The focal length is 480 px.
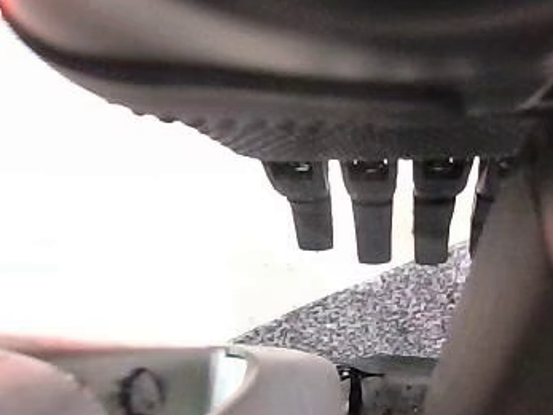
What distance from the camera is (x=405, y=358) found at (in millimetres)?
358

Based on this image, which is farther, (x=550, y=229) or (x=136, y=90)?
(x=136, y=90)

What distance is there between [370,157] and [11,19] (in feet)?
0.173

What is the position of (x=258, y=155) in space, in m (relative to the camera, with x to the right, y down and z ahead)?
(-0.003, -0.010, 0.100)

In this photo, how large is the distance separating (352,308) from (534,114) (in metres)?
0.344

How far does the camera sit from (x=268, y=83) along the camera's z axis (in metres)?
0.061

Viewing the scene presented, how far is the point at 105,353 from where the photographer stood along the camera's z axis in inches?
3.98

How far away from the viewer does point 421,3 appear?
4.9cm

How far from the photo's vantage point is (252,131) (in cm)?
8.2

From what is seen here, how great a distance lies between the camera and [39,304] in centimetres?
45.9

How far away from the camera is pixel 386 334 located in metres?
0.373

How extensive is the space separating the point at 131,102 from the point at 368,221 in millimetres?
110

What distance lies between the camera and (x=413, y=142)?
0.074m

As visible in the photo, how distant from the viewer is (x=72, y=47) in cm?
6.3

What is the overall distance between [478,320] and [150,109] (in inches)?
2.04

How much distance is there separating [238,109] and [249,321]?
0.358 metres

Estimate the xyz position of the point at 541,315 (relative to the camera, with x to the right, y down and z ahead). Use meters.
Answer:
(0.028, 0.011, 0.046)

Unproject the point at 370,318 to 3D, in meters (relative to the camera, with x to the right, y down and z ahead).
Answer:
(0.075, 0.089, 0.380)
